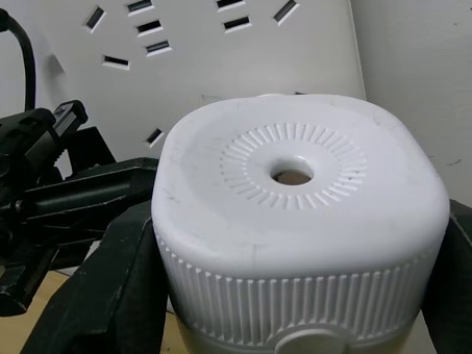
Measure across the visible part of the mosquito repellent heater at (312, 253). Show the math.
Physical size ~ 4.9 cm
Edge pixels: (159, 253), (438, 253)
Apparent size = 438 - 159 = 279 px
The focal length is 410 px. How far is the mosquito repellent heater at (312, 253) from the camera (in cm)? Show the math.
Distance = focal length * physical size / apparent size = 410 * 4.9 / 279 = 7.2 cm
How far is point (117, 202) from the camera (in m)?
0.129
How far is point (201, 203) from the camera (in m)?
0.072
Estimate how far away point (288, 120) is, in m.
0.097
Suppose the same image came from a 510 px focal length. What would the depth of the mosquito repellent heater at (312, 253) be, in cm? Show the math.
Distance = focal length * physical size / apparent size = 510 * 4.9 / 279 = 9.0 cm
